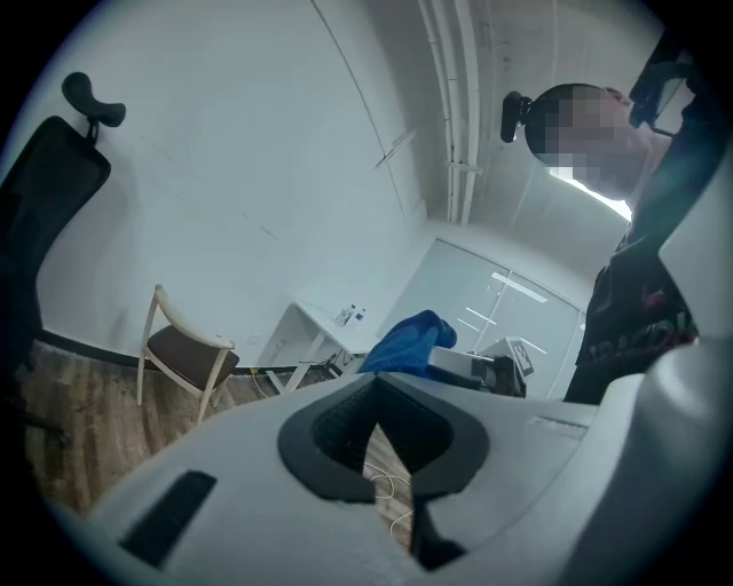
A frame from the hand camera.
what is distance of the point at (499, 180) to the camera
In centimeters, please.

163.3

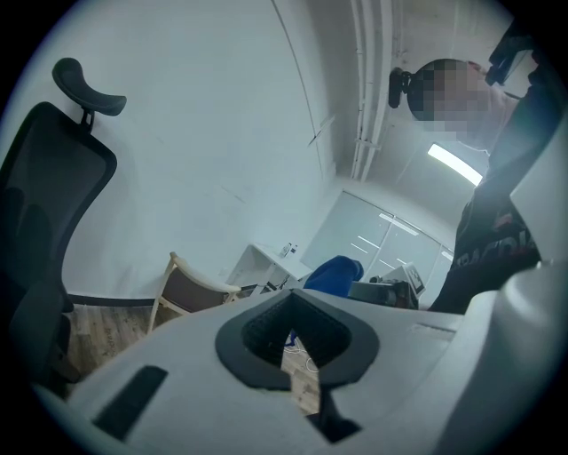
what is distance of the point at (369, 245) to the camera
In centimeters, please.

195.2

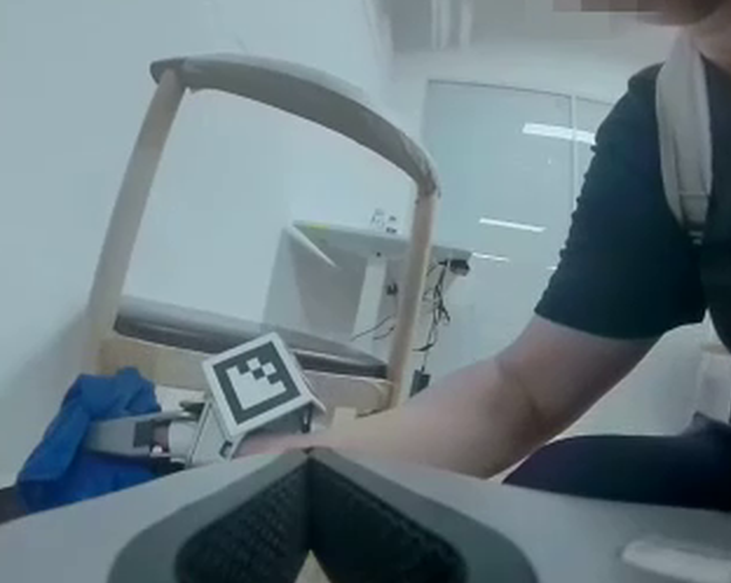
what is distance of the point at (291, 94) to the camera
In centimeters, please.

29.5

